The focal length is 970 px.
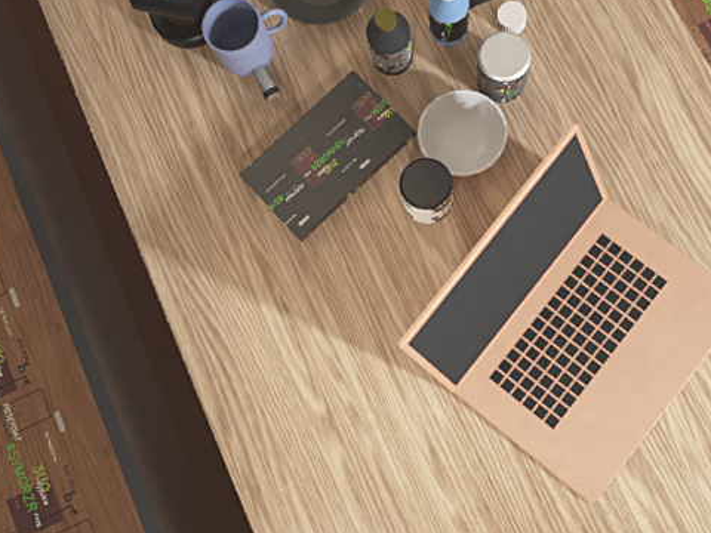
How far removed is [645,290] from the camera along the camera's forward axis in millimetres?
1386

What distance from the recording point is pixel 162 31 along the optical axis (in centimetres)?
149.4

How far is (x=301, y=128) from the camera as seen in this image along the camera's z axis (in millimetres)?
1462

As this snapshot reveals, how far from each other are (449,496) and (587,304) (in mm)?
332

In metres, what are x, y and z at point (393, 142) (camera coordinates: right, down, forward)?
(0.056, -0.184, 1.444)

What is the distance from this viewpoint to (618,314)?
1.39 m

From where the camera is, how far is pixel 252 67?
1474 millimetres

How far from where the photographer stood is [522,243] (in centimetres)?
129.0

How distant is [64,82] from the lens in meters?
1.75

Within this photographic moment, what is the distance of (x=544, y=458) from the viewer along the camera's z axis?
1.37 m

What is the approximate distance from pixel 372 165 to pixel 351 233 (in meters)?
0.11

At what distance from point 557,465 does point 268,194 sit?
563 millimetres

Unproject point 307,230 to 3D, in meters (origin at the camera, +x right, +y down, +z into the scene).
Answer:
(-0.071, -0.054, 1.439)

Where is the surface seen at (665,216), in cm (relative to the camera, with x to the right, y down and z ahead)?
(44.6, -7.2, 141.0)

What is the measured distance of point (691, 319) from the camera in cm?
137.5
